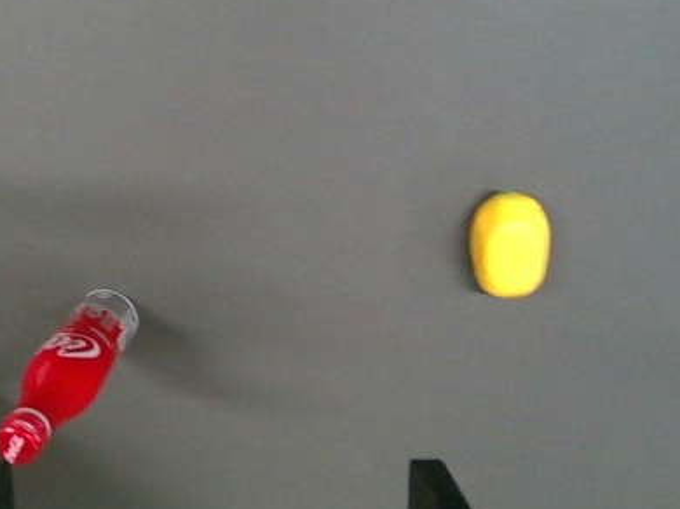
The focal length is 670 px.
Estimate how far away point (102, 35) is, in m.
0.502
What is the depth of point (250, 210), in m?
0.536
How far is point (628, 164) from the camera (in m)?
0.500
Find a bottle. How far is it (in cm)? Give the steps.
Location: (68, 370)
Opposite edges: (33, 357), (94, 398)
Span in pixels = √((94 − 33)² + (398 − 357)²) = 73 px
Real span ≈ 5.1 cm
Depth = focal length × real span ÷ span in pixels = 670 × 5.1 ÷ 73 = 46.8 cm
